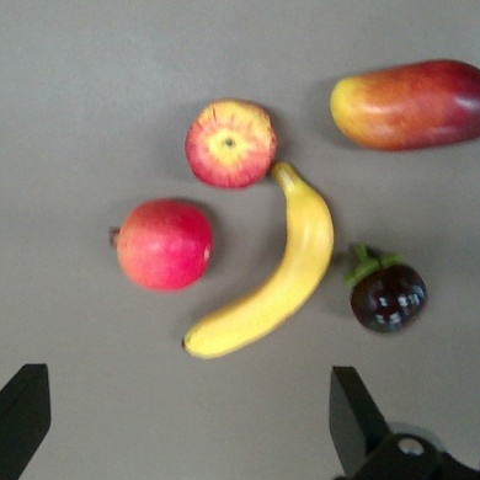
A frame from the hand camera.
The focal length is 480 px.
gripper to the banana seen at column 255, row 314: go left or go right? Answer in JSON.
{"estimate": "right"}
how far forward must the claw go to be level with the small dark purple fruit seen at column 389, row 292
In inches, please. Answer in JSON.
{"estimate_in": 8.1}
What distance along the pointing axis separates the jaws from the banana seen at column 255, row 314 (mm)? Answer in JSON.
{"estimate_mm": 239}
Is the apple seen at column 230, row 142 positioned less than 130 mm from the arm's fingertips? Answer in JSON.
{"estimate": false}
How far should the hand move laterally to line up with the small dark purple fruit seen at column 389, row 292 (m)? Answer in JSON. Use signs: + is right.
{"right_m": 0.143}
